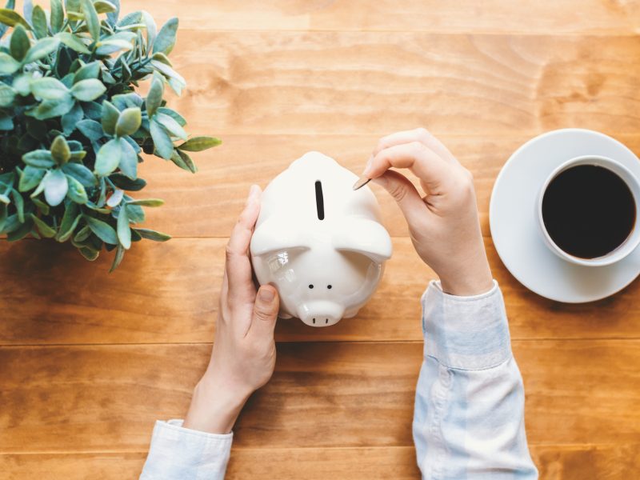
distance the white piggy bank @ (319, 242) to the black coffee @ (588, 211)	245 mm
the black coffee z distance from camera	716 mm
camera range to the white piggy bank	621 mm
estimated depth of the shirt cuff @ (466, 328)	695 mm
